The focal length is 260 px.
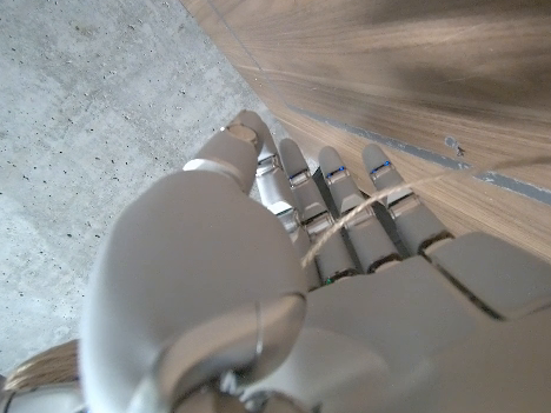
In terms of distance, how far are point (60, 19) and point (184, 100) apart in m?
0.247

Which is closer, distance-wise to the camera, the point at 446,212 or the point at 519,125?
the point at 519,125

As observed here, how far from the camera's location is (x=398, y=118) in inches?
10.33

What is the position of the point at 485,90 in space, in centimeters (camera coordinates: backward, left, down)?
(-15.5, -13.6, -6.9)

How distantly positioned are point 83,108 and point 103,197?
0.651 feet

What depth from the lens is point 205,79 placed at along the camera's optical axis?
28.43 inches

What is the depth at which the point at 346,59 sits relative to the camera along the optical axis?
0.260m

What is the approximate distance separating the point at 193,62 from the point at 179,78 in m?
0.050

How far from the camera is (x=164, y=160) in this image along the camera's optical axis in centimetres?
76.2

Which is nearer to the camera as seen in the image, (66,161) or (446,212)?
(446,212)

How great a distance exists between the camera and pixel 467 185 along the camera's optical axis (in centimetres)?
25.0

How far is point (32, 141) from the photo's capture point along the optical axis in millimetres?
654

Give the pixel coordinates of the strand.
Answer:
(350, 214)

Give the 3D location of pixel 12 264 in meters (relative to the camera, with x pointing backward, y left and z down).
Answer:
(-0.732, 0.634, 0.132)

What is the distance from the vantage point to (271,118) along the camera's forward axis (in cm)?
82.0

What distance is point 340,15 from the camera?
0.721 feet

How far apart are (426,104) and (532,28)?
0.329ft

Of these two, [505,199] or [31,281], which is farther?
[31,281]
